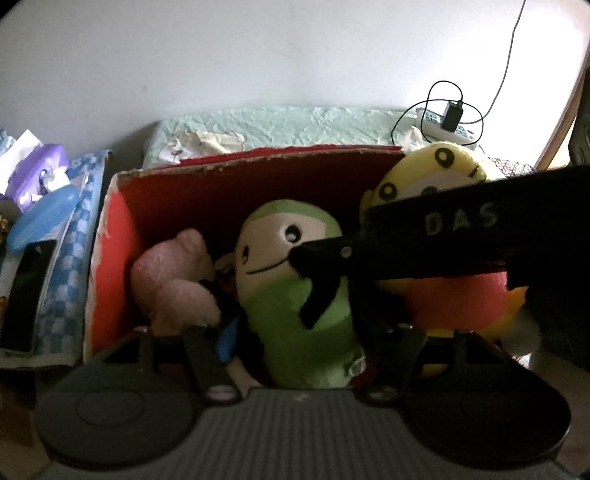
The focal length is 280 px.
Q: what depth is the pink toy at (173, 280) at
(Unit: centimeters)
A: It's about 13.8 cm away.
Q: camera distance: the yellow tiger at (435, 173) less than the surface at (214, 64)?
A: yep
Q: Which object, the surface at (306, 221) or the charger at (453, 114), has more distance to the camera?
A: The farther one is the charger at (453, 114).
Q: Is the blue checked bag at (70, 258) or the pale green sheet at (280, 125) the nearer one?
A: That would be the blue checked bag.
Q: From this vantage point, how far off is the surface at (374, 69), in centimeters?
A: It's 53.5 cm away.
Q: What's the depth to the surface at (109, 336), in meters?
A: I'd estimate 0.105 m.
